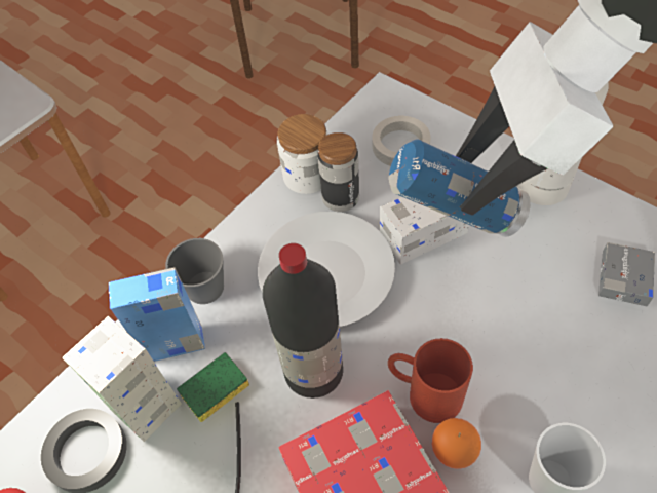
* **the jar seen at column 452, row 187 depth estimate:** 67.8 cm
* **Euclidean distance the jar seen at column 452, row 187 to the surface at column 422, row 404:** 34.5 cm
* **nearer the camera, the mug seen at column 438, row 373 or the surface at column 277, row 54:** the mug seen at column 438, row 373
